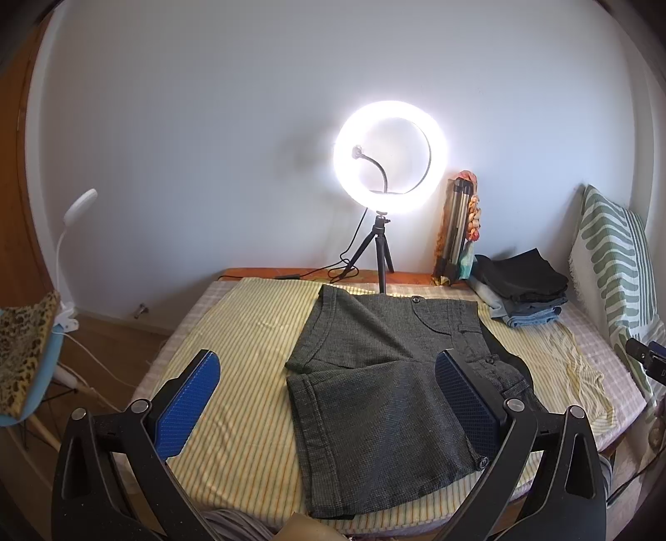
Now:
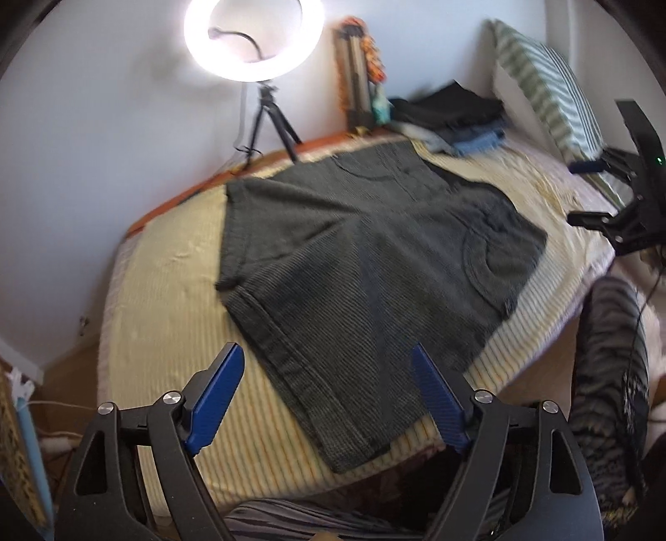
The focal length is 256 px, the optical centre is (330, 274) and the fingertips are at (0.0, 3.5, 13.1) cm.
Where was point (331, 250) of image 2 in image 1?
[379, 379]
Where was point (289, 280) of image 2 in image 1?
[342, 387]
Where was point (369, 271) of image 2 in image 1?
[398, 404]
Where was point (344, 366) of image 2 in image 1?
[352, 456]
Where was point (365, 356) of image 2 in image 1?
[369, 456]
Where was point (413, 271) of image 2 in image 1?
[428, 415]
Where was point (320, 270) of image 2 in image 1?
[366, 390]
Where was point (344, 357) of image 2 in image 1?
[355, 451]
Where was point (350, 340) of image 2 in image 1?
[364, 442]
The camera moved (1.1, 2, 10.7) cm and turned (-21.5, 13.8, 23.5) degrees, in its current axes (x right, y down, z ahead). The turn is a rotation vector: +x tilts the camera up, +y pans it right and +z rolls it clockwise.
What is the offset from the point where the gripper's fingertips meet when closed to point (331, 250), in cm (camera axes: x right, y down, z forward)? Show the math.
Same point in image 1: (379, 379)
Lens distortion: too large to triangulate
Estimated depth ≈ 29.1 cm
Right of the camera = (x - centre x) × depth / focal length = (331 - 330) × 29.1 / 256 = 0.1 cm
Down from the camera = (y - centre y) × depth / focal length = (250 - 274) × 29.1 / 256 = -2.7 cm
From the fingertips = (right, down, depth) - fingertips = (0.1, -2.7, 29.1) - (0.0, 3.5, 13.1) = (0.1, -6.2, 16.0) cm
Between the fingers? no
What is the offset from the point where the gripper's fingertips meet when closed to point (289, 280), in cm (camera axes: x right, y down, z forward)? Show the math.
Same point in image 1: (342, 387)
Lens distortion: too large to triangulate
Estimated depth ≈ 27.6 cm
Right of the camera = (x - centre x) × depth / focal length = (289 - 330) × 27.6 / 256 = -4.4 cm
Down from the camera = (y - centre y) × depth / focal length = (280 - 274) × 27.6 / 256 = 0.6 cm
From the fingertips = (right, down, depth) - fingertips = (-4.4, 0.6, 27.6) - (0.0, 3.5, 13.1) = (-4.4, -2.9, 14.5) cm
Between the fingers? no
